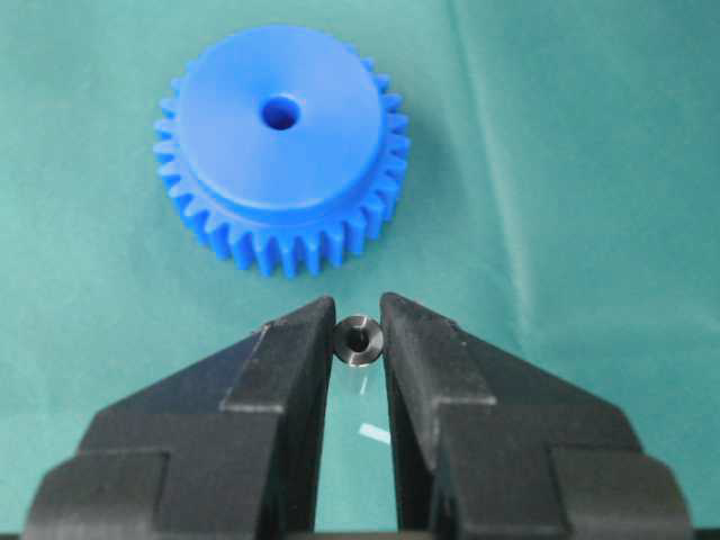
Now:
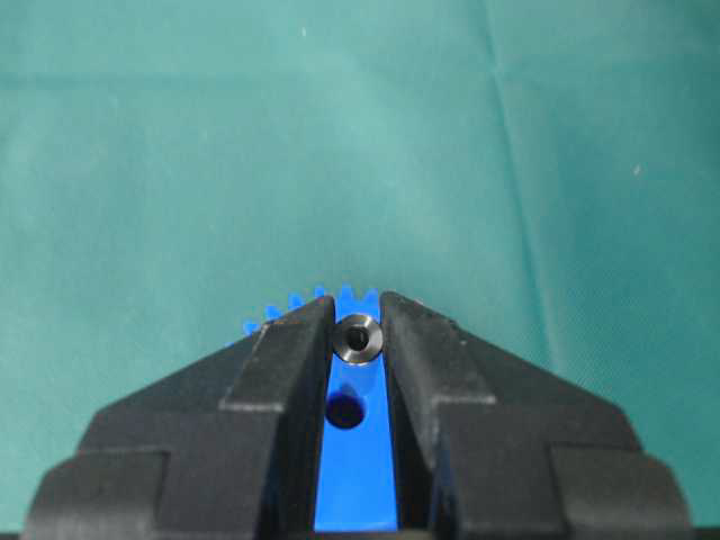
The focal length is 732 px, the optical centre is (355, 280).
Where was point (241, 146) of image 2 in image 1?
out of view
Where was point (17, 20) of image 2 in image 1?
out of view
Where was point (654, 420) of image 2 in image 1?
[539, 85]
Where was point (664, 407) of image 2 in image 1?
[548, 75]
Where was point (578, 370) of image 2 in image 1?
[469, 49]
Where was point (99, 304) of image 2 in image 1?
[21, 19]
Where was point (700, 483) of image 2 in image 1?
[581, 134]
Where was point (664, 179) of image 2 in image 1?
out of view
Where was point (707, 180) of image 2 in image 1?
out of view
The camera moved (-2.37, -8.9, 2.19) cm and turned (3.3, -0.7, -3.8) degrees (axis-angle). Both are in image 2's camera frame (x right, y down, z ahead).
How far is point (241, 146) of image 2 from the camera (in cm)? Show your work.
Match in image 1: out of view, so can't triangulate
Depth by eye ~ 25.0 cm
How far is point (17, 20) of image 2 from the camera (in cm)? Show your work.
Match in image 1: out of view, so can't triangulate
Depth by eye ~ 26.3 cm
